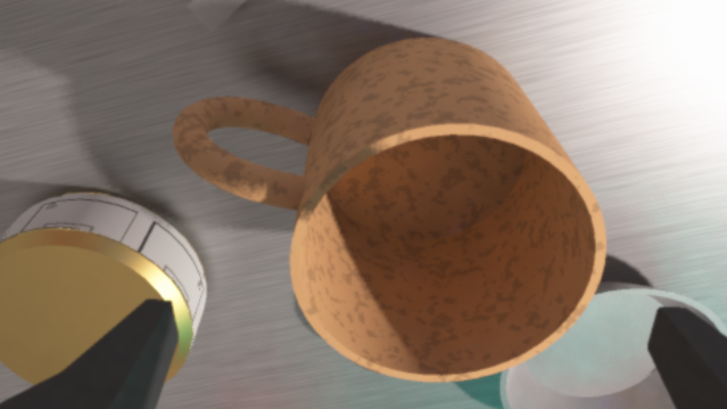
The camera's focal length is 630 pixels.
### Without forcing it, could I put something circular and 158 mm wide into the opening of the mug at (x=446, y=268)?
no

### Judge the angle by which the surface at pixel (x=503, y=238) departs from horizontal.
roughly 89 degrees

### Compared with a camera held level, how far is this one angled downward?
roughly 60 degrees

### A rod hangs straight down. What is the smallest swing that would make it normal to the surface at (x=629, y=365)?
roughly 0 degrees

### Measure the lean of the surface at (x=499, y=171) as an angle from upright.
roughly 90 degrees

